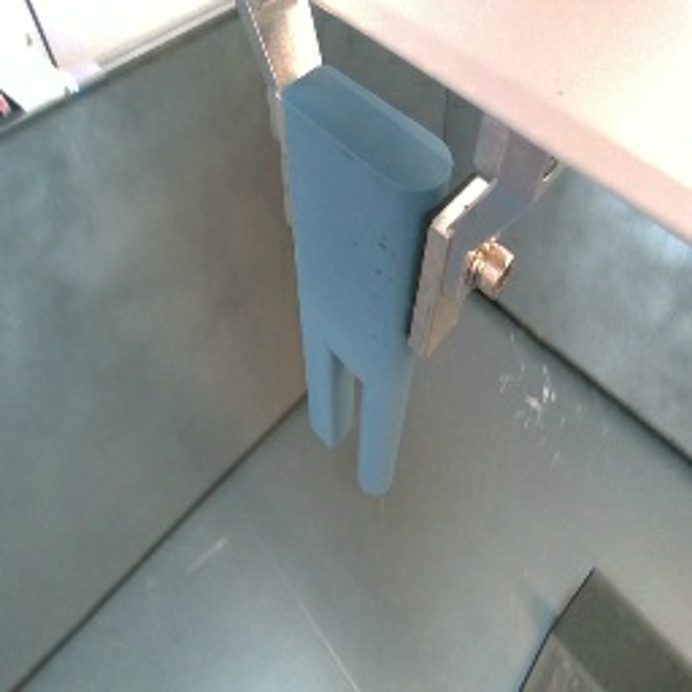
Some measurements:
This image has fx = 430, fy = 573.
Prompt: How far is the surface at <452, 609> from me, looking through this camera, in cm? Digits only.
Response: 27.1

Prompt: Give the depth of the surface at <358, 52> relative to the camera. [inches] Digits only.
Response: 13.9

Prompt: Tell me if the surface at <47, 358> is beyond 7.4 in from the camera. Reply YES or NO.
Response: YES

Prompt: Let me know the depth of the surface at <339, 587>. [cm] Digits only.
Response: 28.0

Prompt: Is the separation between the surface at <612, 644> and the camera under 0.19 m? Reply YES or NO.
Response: NO

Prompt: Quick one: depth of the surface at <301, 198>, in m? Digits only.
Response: 0.142

